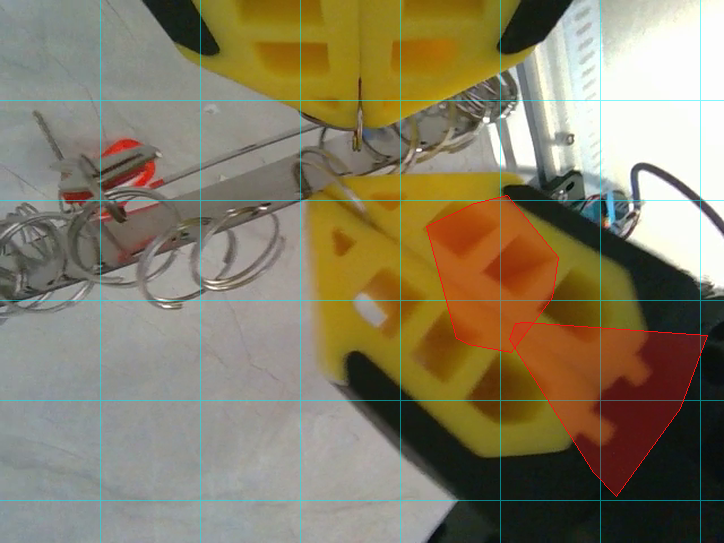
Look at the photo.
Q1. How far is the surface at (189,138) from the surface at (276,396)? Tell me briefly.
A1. Roughly 7.4 inches in a straight line.

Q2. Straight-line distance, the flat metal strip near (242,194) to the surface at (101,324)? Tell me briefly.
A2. About 7.3 inches apart.

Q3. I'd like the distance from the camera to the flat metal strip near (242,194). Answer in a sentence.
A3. The camera is 4.2 inches from the flat metal strip near (242,194).

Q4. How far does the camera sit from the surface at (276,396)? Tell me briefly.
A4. Estimated at 12.7 inches.

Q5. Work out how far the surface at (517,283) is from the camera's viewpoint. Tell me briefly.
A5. Maybe 3.0 inches.

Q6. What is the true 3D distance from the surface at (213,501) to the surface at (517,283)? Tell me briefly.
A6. About 13.2 inches.

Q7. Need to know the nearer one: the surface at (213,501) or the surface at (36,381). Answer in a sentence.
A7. The surface at (36,381) is the nearer one.

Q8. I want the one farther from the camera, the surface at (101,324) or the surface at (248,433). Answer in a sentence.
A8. My answer is the surface at (248,433).

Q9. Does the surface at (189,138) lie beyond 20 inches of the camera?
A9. no

